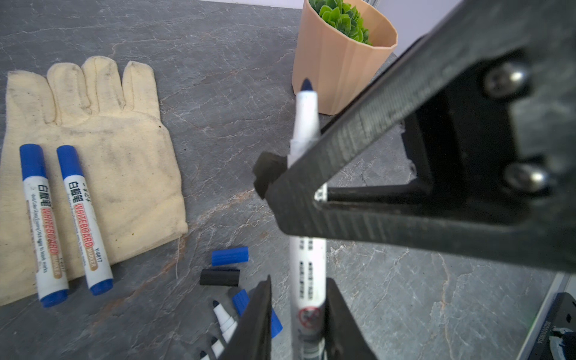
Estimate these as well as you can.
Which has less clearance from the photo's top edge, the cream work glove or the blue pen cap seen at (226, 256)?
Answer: the cream work glove
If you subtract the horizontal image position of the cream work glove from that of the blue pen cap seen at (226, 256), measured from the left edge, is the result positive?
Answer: yes
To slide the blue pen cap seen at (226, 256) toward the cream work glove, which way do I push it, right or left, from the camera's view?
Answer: left
